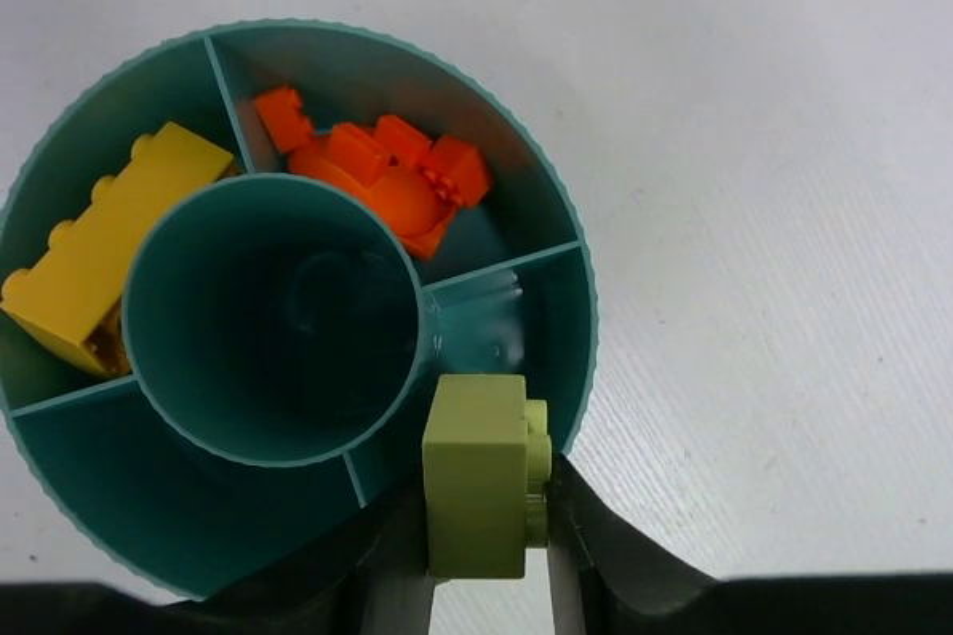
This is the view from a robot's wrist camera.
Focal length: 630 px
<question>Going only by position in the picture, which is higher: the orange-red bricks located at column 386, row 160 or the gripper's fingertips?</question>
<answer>The orange-red bricks located at column 386, row 160 is higher in the picture.</answer>
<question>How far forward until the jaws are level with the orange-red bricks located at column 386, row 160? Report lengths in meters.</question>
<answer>It's 0.085 m.</answer>
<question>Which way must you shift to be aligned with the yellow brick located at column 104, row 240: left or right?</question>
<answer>Left, as far as I can tell.</answer>
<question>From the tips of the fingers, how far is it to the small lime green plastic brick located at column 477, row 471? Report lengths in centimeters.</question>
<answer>Distance is 2.6 cm.</answer>
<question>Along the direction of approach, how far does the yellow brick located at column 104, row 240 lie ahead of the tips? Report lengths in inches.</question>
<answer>1.7 in from the fingertips.</answer>
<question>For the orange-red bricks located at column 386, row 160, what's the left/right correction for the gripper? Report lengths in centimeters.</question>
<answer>Estimate: 3.1 cm left.</answer>
